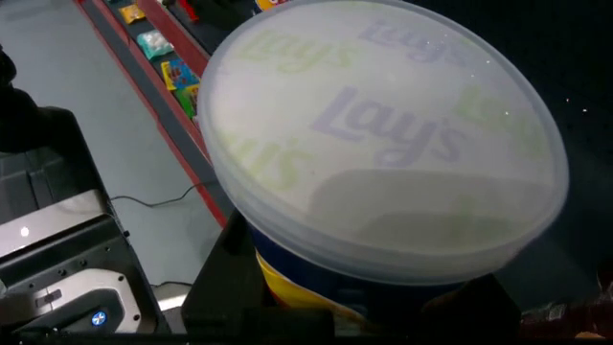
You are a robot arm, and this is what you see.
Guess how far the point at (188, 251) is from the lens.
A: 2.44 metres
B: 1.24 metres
B
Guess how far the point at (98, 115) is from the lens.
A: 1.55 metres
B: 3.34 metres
A
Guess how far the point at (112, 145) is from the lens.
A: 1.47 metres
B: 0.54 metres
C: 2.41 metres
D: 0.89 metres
A
